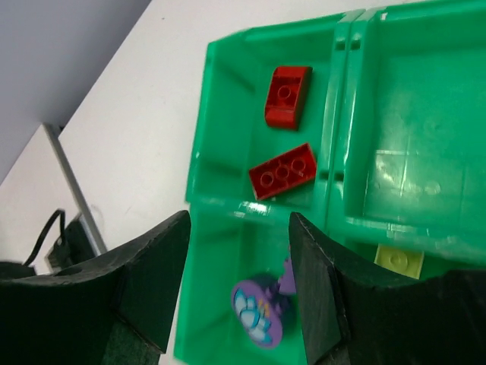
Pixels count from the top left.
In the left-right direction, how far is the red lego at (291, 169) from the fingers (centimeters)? 4.2 centimeters right.
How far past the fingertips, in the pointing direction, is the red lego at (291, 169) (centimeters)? 9.7 centimeters.
